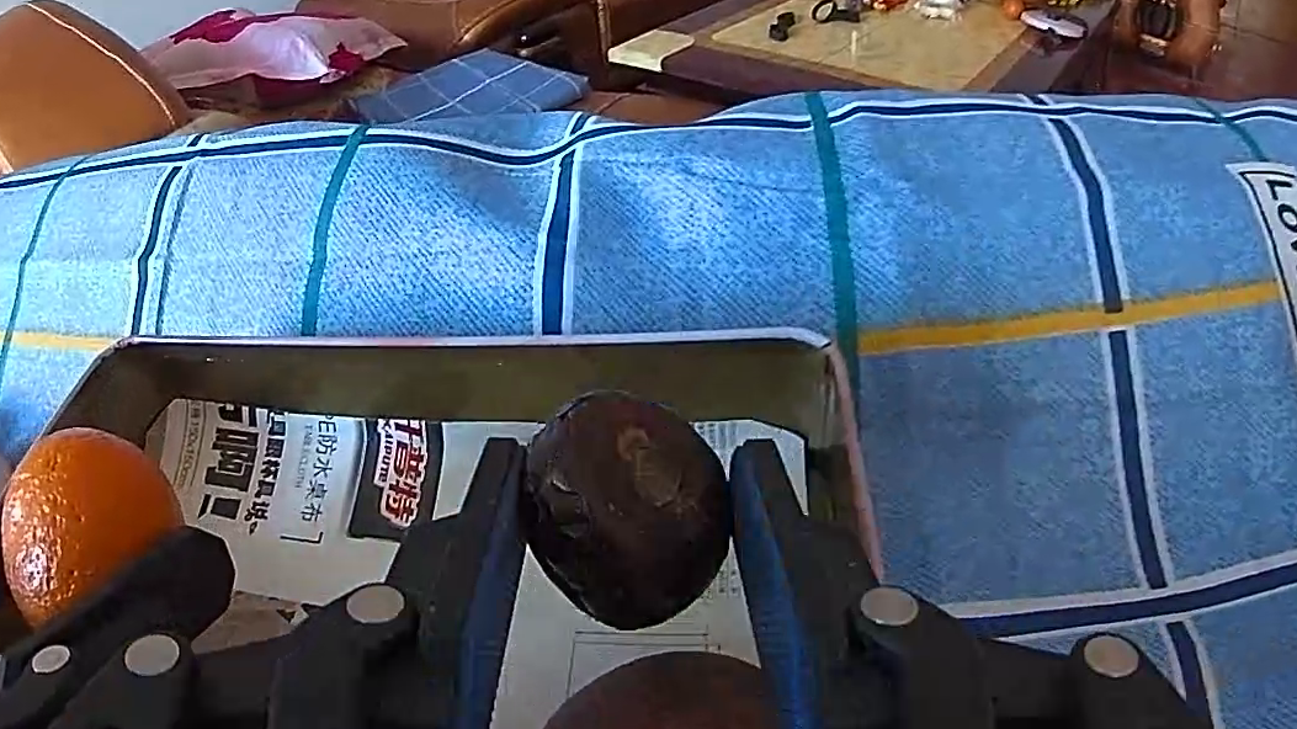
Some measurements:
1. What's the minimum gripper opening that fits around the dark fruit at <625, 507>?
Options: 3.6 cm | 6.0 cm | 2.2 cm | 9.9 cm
3.6 cm
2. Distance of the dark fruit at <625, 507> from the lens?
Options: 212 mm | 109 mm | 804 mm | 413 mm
109 mm
